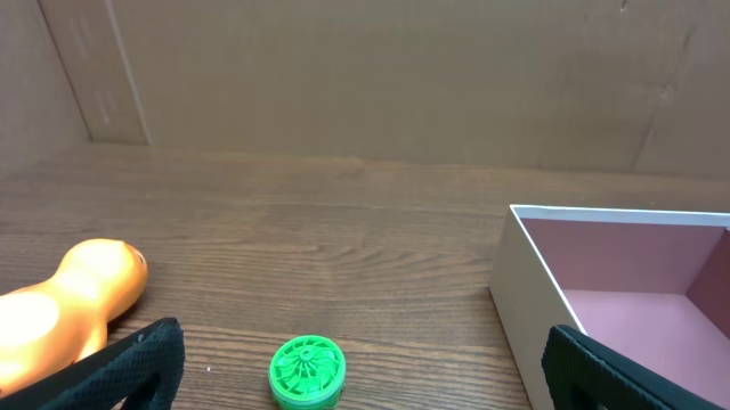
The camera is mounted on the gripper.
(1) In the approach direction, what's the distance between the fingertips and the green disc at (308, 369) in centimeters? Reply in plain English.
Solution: In the pointing direction, the distance still to close between the jaws and the green disc at (308, 369) is 10.0cm.
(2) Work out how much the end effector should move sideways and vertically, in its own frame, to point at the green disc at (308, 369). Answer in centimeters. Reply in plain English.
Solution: The in-plane displacement from the gripper axis to the green disc at (308, 369) amounts to 3.8cm left and 13.1cm down.
